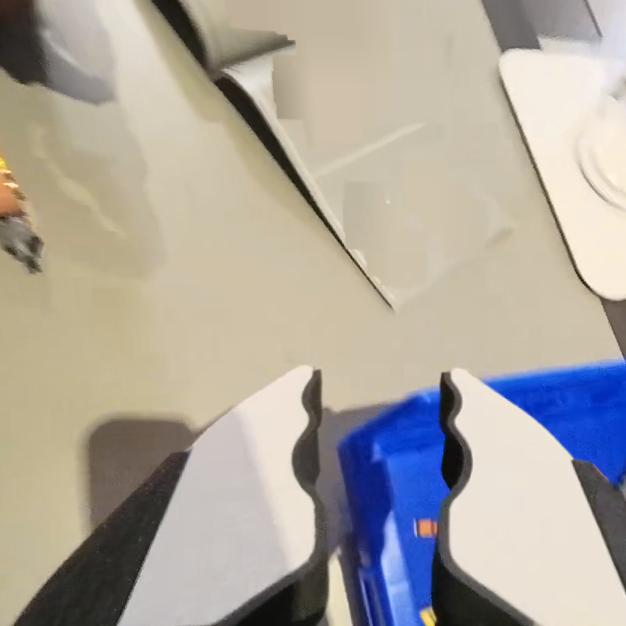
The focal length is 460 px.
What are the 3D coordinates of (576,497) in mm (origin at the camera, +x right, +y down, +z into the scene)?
(49, 34, 73)

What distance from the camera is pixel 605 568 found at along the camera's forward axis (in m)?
0.059

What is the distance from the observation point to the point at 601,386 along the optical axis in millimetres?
205

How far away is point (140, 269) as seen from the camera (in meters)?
0.277

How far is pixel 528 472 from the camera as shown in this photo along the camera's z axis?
0.264 ft

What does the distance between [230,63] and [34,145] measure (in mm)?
125

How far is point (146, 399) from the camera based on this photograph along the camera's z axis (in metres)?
0.248

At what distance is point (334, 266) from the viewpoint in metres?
0.302

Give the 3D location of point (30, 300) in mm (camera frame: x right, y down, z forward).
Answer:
(-136, 0, 259)

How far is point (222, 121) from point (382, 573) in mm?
282

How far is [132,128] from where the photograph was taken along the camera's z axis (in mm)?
313

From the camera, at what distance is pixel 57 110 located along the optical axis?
1.010 ft

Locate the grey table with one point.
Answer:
(132,329)
